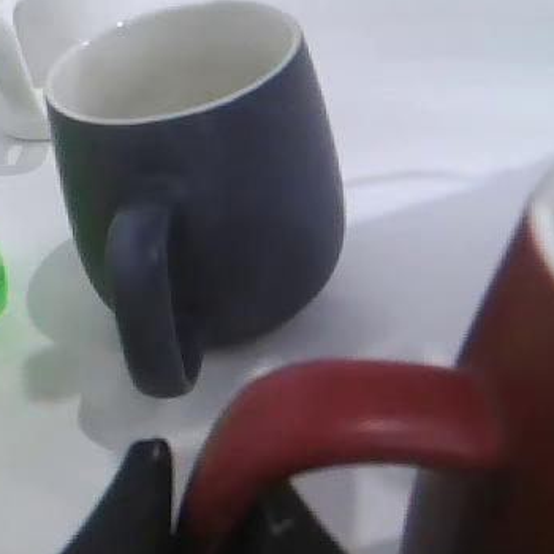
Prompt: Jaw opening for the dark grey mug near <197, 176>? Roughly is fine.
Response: About 8 centimetres

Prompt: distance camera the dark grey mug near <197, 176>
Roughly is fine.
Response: About 21 centimetres

